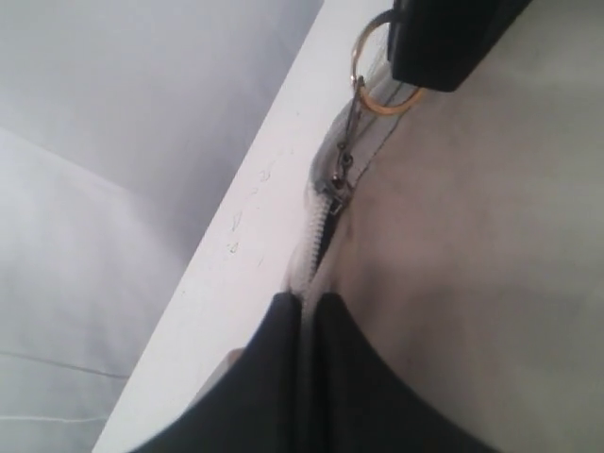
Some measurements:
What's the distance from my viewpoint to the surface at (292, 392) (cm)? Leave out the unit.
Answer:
7.8
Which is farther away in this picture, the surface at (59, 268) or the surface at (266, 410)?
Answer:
surface at (59, 268)
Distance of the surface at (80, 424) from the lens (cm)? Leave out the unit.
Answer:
41.0
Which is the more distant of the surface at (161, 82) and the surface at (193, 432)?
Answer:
surface at (161, 82)
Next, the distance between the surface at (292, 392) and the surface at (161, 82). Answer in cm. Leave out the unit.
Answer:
34.9
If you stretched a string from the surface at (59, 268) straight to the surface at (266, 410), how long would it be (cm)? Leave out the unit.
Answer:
34.4
